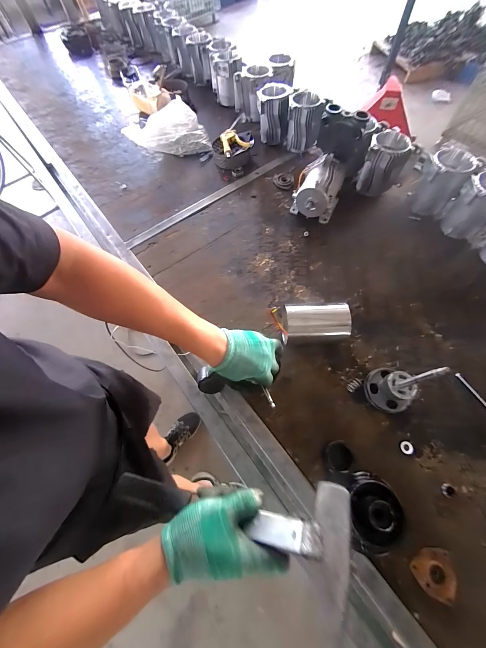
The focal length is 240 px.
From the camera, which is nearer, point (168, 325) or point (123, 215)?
point (168, 325)

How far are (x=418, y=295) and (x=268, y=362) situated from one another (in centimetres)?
45.9

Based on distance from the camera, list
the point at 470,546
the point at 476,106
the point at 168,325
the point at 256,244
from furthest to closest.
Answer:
1. the point at 476,106
2. the point at 256,244
3. the point at 470,546
4. the point at 168,325

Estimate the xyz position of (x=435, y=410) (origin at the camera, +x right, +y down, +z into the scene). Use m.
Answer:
(0.395, 0.178, 0.500)

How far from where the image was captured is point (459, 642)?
0.369 meters

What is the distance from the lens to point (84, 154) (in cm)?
90.8

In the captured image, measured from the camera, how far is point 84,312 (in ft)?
1.060

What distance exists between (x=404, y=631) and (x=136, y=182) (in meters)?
1.215

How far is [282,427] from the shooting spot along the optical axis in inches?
19.85

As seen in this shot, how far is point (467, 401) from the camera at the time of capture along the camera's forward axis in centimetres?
50.2

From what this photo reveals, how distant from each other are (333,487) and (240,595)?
3.958 ft

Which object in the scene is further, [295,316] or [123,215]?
[123,215]

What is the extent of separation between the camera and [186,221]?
746mm

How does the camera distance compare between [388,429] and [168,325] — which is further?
[388,429]

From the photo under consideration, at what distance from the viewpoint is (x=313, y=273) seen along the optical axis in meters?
0.655

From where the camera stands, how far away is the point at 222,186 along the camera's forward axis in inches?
31.60

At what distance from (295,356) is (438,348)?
32.4 cm

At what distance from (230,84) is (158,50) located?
1.938 ft

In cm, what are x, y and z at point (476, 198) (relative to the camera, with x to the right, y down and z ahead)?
(55.9, -30.1, 58.4)

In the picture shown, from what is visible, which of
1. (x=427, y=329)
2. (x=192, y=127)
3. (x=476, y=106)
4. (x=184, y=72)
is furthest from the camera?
(x=476, y=106)

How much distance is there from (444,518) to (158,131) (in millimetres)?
1287

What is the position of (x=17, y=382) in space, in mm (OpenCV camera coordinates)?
(-193, 50, 208)

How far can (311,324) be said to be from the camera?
0.526 metres
